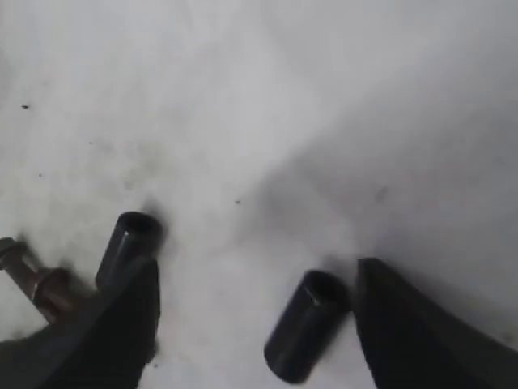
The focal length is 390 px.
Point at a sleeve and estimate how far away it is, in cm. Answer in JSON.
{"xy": [307, 325], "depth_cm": 13.0}
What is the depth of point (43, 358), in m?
0.067
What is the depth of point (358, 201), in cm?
13.0
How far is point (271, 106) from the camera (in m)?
0.142
